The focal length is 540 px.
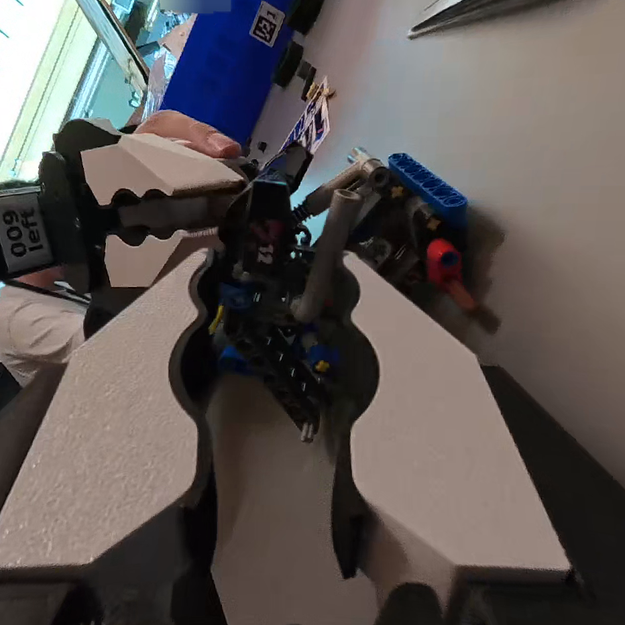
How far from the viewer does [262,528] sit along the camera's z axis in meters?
0.232

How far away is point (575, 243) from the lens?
0.141 metres

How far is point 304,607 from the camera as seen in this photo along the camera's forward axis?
18.5 cm

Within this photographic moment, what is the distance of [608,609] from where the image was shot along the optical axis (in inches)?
2.45

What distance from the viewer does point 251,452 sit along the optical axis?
0.273 meters

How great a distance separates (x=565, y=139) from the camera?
15.7cm

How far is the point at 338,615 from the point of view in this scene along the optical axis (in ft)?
0.546

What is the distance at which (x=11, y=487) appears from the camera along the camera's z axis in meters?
0.069

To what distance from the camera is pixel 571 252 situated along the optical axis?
0.460 ft
